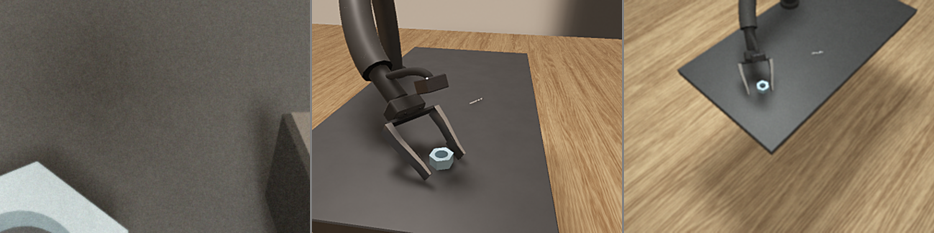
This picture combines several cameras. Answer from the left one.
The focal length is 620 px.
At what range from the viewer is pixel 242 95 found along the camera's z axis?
15.7 centimetres

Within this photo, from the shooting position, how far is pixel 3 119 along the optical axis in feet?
0.48

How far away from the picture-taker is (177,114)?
152 millimetres

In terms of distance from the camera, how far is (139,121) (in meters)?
0.15

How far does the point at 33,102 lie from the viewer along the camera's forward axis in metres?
0.15

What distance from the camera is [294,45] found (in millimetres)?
163

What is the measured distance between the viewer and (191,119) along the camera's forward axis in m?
0.15
